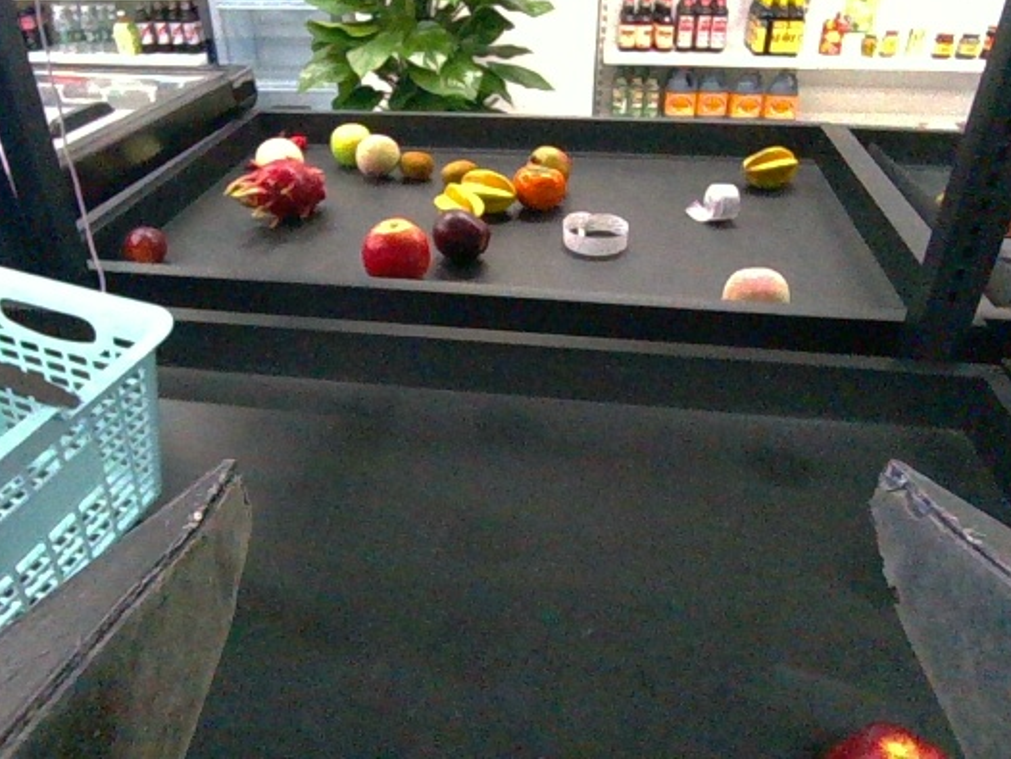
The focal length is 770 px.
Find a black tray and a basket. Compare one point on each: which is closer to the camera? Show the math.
Black tray: at (823, 231), depth ~ 118.7 cm
Basket: at (47, 517), depth ~ 53.3 cm
Comparison: 53.3 < 118.7
Closer to the camera: basket
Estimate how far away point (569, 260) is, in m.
1.14
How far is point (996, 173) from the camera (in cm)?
69.1
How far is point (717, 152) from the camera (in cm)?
149.1
